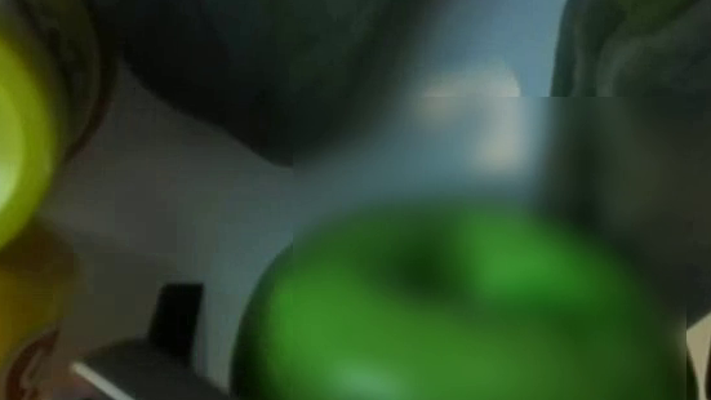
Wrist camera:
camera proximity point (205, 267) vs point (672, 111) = point (672, 111)
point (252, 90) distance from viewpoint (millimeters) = 176
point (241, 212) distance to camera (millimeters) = 192
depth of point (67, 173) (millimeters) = 181
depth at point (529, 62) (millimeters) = 193
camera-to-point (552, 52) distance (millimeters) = 192
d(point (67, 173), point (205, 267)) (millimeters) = 34
